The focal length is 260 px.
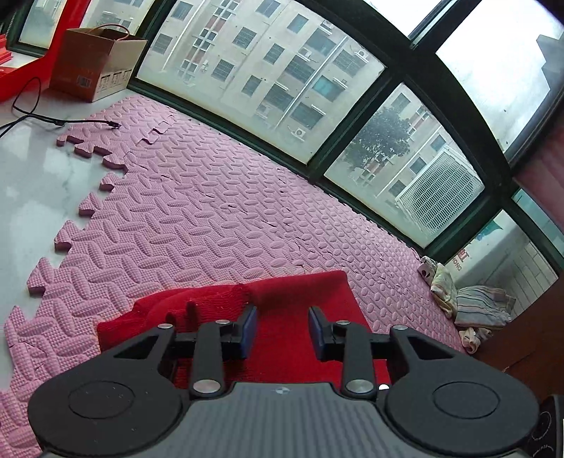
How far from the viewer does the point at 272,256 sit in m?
0.36

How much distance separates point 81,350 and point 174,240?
0.533ft

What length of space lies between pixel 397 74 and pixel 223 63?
1.454ft

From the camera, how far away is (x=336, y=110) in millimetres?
622

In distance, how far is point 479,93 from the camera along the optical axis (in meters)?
0.51

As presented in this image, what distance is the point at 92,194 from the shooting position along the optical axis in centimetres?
23.7

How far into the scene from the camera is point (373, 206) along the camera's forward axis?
83.4cm

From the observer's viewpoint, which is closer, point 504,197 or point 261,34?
point 261,34

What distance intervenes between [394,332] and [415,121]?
757 millimetres

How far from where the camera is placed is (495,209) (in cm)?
77.6

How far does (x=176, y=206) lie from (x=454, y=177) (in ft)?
2.89

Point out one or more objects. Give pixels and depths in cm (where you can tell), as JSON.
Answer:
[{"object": "pale marble sill", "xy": [32, 176]}, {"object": "red garment", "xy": [282, 310]}, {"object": "brown cardboard box", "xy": [95, 63], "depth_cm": 30.9}, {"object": "black cable", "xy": [53, 120]}]

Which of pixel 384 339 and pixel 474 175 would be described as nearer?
pixel 384 339

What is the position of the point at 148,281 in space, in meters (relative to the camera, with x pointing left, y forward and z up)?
(0.126, 0.221, -0.031)

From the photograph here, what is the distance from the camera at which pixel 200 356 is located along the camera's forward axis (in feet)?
0.24

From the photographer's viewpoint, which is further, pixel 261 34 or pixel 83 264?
pixel 261 34

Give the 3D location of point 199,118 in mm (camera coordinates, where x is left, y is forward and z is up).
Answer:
(212, 577, 327)

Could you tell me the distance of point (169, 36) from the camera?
0.45 m
